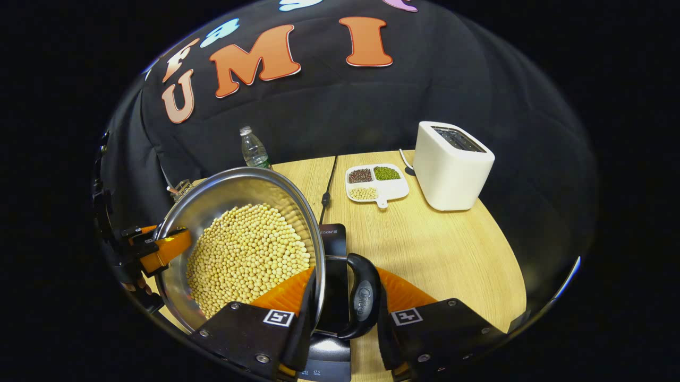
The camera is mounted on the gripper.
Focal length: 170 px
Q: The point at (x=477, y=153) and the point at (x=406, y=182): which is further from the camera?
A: The point at (x=406, y=182).
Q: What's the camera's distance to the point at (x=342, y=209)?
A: About 38.6cm from the camera.
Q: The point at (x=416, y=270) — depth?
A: Close to 24.3cm.
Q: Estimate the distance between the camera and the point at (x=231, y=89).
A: 41.4cm, roughly.
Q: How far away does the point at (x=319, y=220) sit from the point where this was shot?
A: Its depth is about 37.2cm.
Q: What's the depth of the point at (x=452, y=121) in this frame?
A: I'd say 52.2cm.
